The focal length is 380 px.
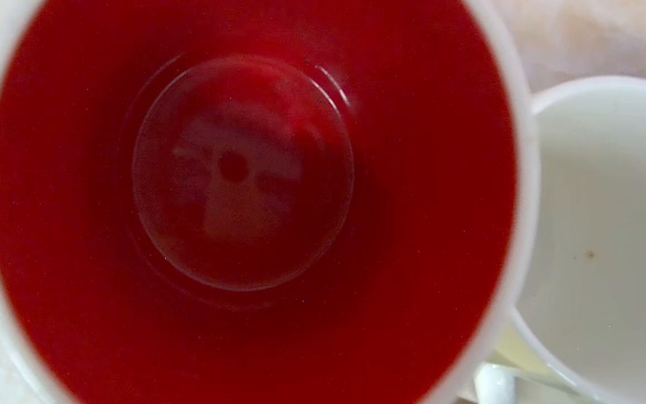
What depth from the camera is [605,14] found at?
22.2 centimetres

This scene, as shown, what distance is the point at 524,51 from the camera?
213 mm

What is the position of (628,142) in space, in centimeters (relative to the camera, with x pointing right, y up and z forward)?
(9.0, 1.8, 12.9)

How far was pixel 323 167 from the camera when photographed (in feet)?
0.42

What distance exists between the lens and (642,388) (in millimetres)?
115

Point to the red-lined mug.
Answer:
(250, 171)

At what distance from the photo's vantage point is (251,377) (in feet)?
0.27

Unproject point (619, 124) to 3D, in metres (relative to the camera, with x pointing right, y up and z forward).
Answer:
(0.085, 0.022, 0.125)

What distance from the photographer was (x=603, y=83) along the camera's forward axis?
0.12 m

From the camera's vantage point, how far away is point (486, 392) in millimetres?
183

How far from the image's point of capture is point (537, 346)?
0.11 meters
